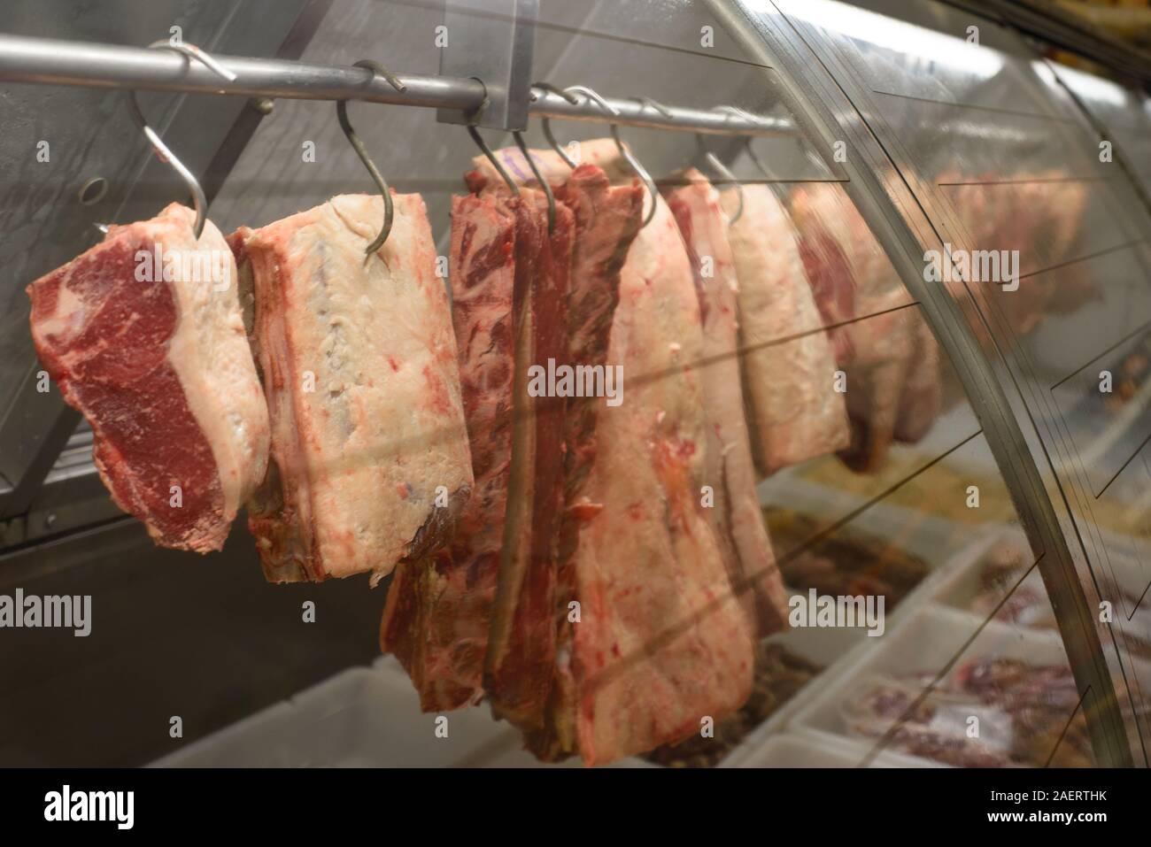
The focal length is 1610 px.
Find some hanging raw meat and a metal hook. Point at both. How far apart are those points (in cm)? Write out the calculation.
Hanging raw meat: at (634, 541), depth ~ 155.5 cm
Metal hook: at (156, 137), depth ~ 117.6 cm
Difference across the image ~ 48.7 cm
Depth difference = 155.5 - 117.6 = 37.9 cm
Total distance = sqrt(difference across the image**2 + depth difference**2) = sqrt(48.7**2 + 37.9**2) = 61.7 cm
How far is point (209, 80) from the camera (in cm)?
119.2
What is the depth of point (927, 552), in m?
1.50
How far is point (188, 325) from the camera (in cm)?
121.7
